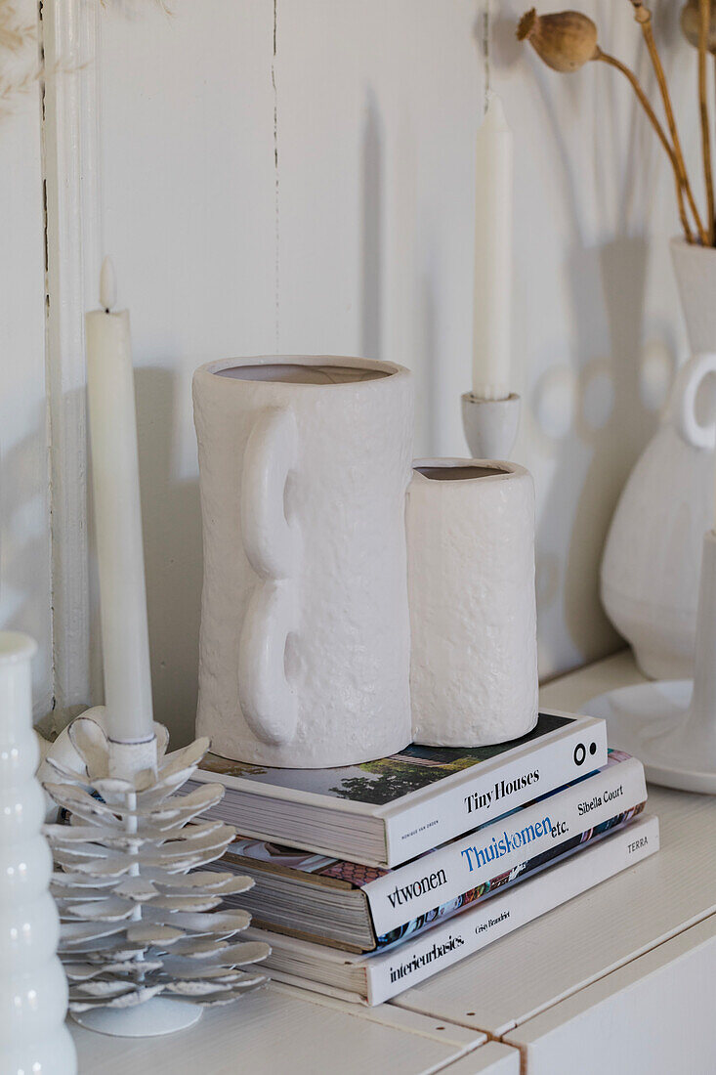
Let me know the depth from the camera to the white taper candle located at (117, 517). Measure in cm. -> Looks like 90.2 centimeters.
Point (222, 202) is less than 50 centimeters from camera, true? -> no
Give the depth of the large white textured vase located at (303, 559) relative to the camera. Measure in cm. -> It's about 101.9 centimeters away.
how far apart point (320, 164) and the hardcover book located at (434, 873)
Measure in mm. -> My estimate is 446 millimeters.
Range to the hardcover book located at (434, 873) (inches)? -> The depth is 38.8 inches.
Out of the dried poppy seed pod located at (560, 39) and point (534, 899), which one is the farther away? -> The more distant is the dried poppy seed pod located at (560, 39).
